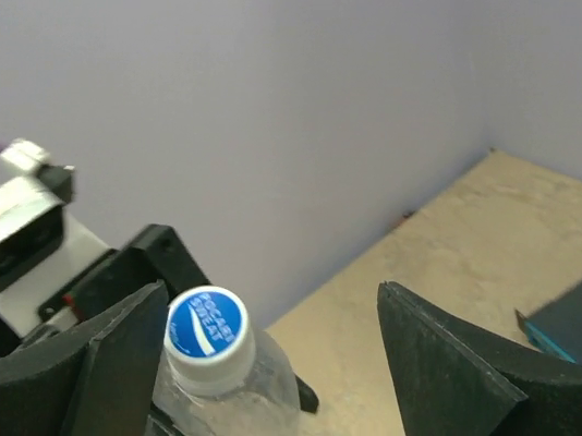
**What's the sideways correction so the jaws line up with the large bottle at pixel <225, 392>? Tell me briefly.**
17 mm to the left, more or less.

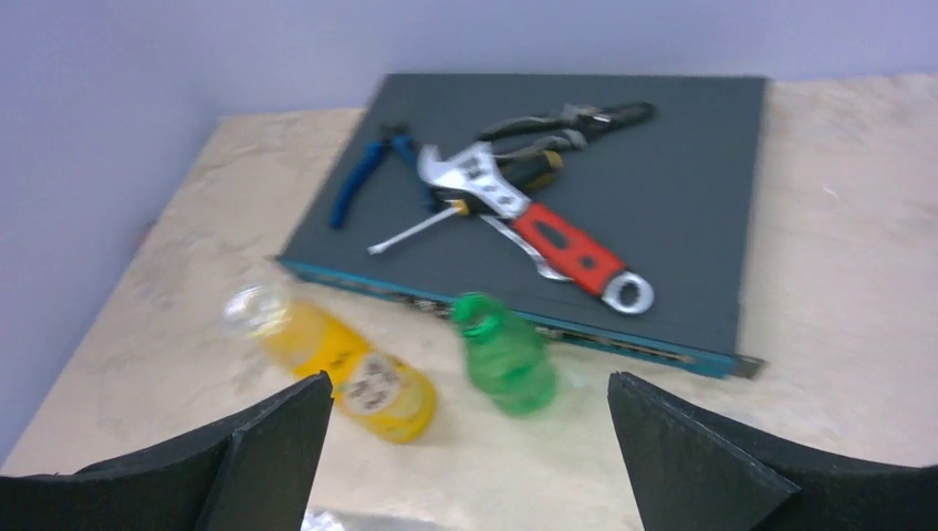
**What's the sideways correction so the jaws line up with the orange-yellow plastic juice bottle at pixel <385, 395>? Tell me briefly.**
62 mm to the left, more or less.

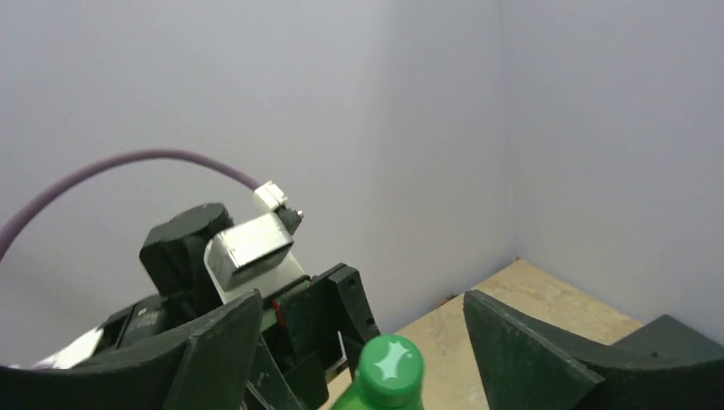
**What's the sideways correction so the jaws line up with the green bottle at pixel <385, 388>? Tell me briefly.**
9 mm to the right, more or less.

